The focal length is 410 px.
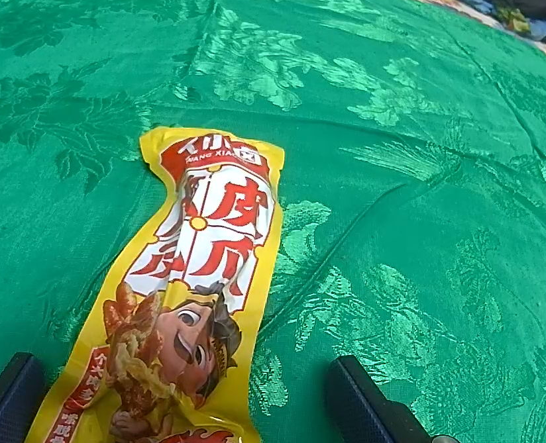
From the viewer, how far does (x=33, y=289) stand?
118 mm

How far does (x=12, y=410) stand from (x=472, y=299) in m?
0.161

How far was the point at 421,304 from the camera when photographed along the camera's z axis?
143 millimetres

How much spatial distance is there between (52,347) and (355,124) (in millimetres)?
179

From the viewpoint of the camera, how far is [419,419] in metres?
0.114

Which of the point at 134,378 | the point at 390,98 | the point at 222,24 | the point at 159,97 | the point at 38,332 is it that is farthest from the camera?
the point at 222,24

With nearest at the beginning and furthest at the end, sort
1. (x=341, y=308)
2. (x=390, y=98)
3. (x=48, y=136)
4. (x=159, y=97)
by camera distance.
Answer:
(x=341, y=308) < (x=48, y=136) < (x=159, y=97) < (x=390, y=98)

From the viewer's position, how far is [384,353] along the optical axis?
0.127m

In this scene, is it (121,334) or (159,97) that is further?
(159,97)

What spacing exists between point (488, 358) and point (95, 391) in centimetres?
13.4

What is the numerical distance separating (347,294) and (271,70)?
0.517 feet

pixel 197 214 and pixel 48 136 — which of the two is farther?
pixel 48 136

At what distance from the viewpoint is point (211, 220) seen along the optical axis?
0.118 metres

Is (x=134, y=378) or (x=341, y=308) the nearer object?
(x=134, y=378)

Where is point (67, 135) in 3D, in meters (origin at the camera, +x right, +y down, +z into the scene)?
(-0.096, -0.043, 0.174)

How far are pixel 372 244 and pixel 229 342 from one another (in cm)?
8.1

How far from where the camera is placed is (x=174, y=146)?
16.3cm

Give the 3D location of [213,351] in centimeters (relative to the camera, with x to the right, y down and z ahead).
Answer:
(-1.4, 3.1, 9.3)

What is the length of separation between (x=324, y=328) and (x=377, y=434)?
0.168ft

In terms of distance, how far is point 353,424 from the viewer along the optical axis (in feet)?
0.306

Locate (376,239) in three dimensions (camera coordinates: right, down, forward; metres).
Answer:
(0.042, 0.007, 0.160)

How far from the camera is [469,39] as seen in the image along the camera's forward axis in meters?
0.396

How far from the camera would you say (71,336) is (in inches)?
4.34
